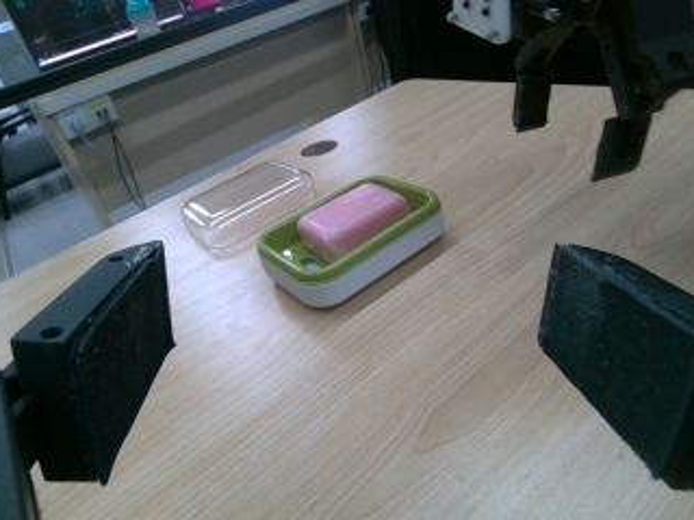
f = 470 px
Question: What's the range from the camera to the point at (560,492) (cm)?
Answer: The camera is 20.7 cm from the point at (560,492).

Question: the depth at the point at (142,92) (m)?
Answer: I'd say 1.421 m.

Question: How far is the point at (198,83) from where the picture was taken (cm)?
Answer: That's 149.7 cm.

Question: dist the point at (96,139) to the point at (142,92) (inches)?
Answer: That's roughly 8.1 in.

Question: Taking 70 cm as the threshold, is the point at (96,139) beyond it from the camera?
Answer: Yes.

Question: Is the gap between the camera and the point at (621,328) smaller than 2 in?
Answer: No.

